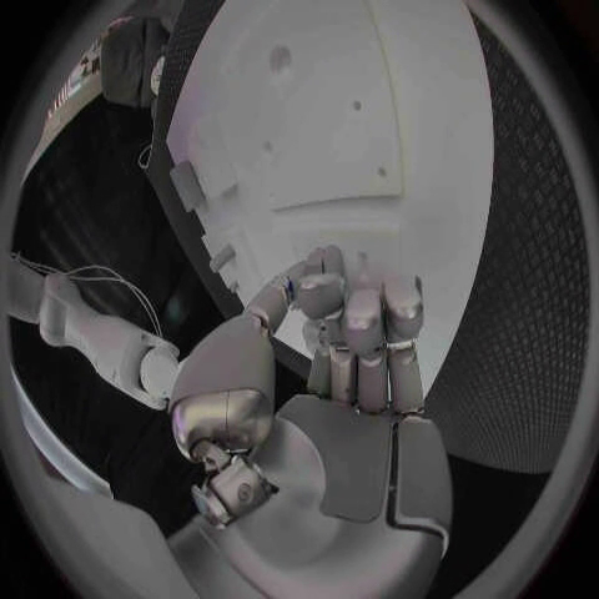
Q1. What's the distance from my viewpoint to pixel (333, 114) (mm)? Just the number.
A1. 67

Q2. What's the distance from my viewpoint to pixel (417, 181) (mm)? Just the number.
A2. 67

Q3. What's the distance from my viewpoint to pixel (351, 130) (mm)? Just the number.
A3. 68

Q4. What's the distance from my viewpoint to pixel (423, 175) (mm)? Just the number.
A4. 63

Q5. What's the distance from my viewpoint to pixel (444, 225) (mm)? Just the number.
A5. 69

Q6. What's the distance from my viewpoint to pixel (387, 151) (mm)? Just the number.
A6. 65

